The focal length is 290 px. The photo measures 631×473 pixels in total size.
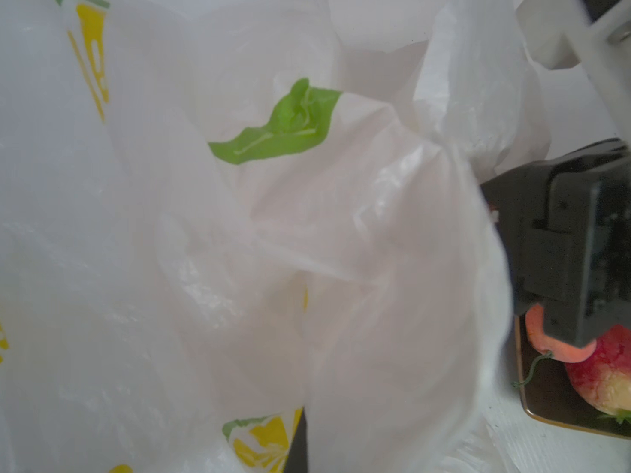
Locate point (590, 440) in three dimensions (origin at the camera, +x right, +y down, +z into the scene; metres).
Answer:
(0.222, 0.154, 0.238)

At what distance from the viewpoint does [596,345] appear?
8.55 inches

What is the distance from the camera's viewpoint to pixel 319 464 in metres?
0.069

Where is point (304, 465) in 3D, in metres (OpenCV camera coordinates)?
(-0.003, 0.048, 0.063)

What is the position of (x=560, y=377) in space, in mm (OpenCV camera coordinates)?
(194, 105, 235)

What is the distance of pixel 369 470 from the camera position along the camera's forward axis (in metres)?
0.081

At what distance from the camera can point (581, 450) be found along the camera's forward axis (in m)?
0.234

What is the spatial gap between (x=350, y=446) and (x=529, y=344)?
225mm

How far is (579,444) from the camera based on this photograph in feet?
0.773

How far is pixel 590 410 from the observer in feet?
0.758

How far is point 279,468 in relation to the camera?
0.583ft

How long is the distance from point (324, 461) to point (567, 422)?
0.851ft

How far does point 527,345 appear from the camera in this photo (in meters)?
0.238

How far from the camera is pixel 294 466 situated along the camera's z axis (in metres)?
0.063
